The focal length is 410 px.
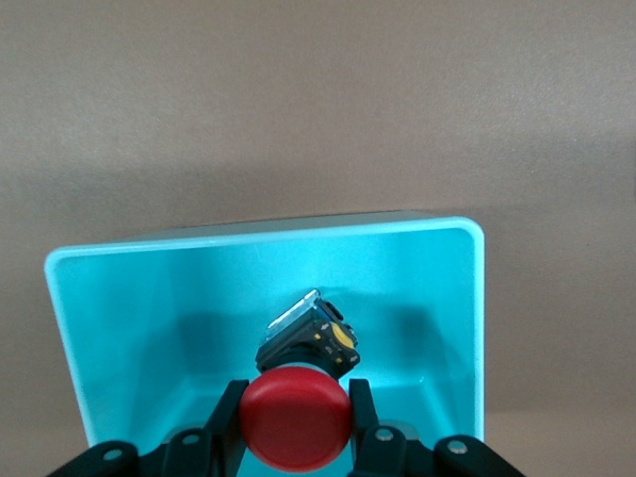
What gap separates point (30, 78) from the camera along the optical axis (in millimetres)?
192

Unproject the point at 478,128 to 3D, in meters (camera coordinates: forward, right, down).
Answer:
(0.186, 0.073, -0.050)

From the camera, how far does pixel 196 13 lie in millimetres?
183

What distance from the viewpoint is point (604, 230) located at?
0.192 metres

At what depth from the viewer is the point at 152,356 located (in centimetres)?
18.8

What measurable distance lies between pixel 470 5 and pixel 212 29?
0.112 metres

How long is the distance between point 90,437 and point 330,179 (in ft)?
0.461

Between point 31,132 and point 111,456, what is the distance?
0.535 ft

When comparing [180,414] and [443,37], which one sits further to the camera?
[180,414]

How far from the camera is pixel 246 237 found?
0.439ft

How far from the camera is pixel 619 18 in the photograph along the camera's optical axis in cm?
17.3

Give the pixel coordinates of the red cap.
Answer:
[296, 422]

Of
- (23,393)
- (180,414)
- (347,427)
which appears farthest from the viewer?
(23,393)

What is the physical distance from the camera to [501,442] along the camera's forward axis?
0.216 meters

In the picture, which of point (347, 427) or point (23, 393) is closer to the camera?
point (347, 427)

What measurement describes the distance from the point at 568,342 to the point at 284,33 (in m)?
0.201

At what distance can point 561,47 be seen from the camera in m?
0.177

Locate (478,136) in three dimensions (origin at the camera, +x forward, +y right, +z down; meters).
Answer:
(0.186, 0.073, -0.046)
